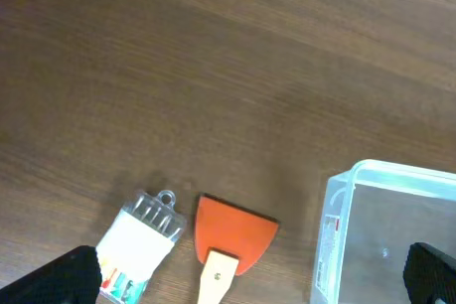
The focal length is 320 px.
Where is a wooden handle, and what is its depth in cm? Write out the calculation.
Pixel: (218, 274)
Opposite edges: (200, 287), (224, 295)
Apparent size = sqrt((224 - 200)**2 + (295 - 287)**2) = 25 px
True size ~ 2.8 cm
Distance = focal length * true size / apparent size = 320 * 2.8 / 25 = 35.8 cm
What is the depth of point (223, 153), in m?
0.39
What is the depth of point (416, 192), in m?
0.41
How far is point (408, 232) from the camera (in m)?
0.40
